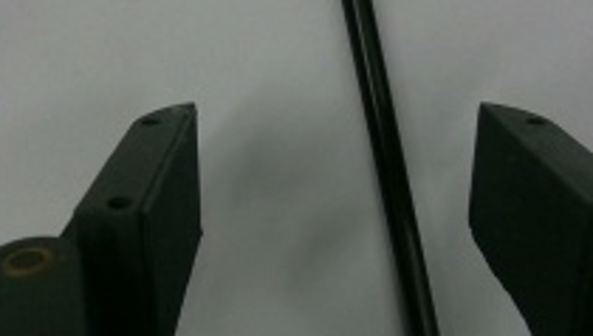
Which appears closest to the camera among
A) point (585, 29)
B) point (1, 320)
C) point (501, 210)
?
point (1, 320)

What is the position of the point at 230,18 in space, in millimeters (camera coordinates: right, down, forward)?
(-14, -31, 124)

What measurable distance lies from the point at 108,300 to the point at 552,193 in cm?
5.5

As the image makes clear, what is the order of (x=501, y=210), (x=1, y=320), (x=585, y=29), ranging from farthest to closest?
(x=585, y=29) > (x=501, y=210) > (x=1, y=320)

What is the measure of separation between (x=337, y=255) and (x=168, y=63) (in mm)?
53

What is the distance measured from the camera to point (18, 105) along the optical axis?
0.417 feet

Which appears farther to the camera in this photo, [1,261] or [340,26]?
[340,26]

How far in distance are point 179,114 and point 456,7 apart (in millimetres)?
64

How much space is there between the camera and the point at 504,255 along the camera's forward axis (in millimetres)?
92

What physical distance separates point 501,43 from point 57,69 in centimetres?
9.2

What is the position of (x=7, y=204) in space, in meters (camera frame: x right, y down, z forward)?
(-0.061, 0.008, 0.130)

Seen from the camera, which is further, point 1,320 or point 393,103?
point 393,103

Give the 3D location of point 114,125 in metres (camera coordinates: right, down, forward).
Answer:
(-0.038, -0.009, 0.127)

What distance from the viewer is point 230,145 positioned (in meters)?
0.128

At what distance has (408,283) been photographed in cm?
13.0

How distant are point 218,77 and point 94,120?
0.028m

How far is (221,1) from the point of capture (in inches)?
4.87

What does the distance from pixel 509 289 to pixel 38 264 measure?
0.209 ft

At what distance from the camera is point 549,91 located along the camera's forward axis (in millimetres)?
125

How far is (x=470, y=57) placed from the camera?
12.4 cm

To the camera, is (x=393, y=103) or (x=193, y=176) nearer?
(x=193, y=176)

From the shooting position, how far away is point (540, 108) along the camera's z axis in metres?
0.126

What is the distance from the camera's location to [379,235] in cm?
13.0
